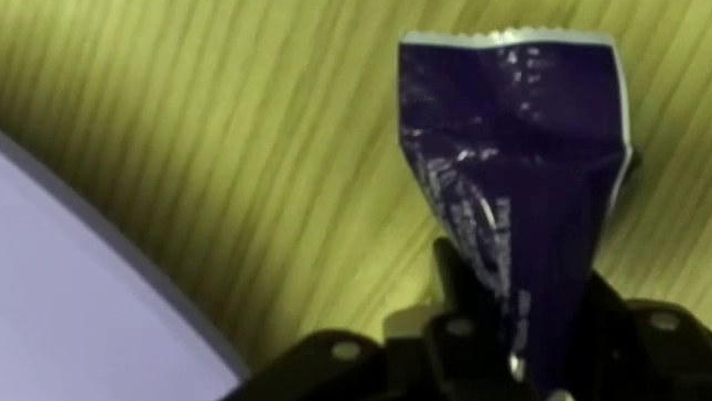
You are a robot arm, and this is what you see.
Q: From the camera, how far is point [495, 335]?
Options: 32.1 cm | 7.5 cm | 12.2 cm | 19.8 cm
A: 12.2 cm
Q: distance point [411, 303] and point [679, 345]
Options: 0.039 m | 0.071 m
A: 0.071 m
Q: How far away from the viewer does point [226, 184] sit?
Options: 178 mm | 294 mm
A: 178 mm
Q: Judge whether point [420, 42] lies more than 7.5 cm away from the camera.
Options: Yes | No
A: Yes
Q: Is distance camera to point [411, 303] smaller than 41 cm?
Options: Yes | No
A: Yes
